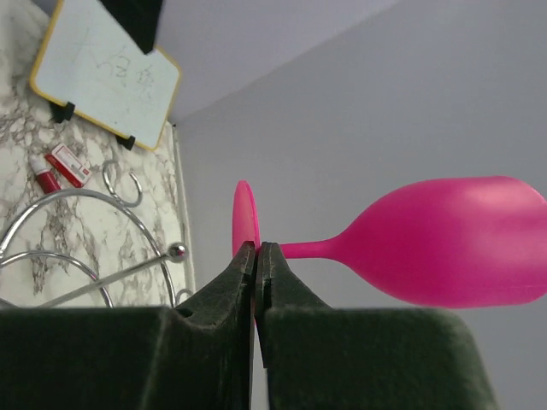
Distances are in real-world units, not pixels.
How much is the distance from the spot at pixel [219, 217] to the spot at pixel [426, 32]? No need to be exact. Don't use digits. -> Six hundred fifty-two millimetres
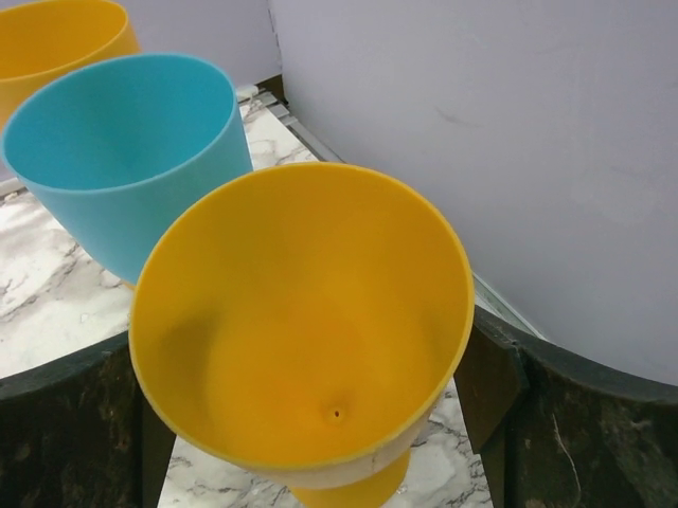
How much is the distance from the spot at pixel [219, 71] to the spot at pixel [317, 166]? No need to be exact. Don't use digits. -> Seventy-six millimetres
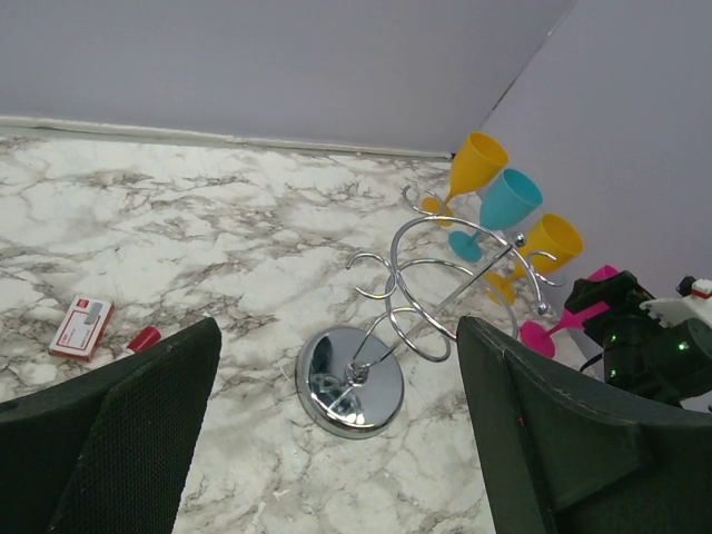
How much is the distance from the spot at pixel [234, 384] to the spot at pixel [278, 364]? No need to be exact. Don't use digits. -> Sixty millimetres
